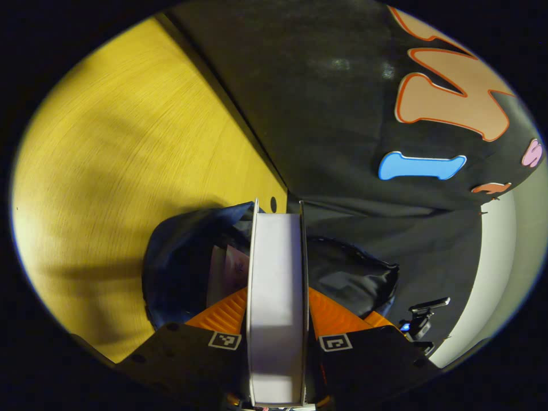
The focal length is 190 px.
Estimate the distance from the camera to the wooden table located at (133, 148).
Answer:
Approximately 15.6 cm.
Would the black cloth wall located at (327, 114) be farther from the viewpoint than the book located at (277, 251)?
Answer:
Yes.
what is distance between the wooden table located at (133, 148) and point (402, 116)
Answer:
About 39.8 cm apart.
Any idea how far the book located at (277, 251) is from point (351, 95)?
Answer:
About 26.3 cm apart.
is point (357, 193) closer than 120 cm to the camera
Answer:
Yes.
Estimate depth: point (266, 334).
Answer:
About 8.4 cm.
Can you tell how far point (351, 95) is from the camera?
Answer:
Maybe 20.7 cm.
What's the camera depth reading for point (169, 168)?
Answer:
Its depth is about 22.1 cm.
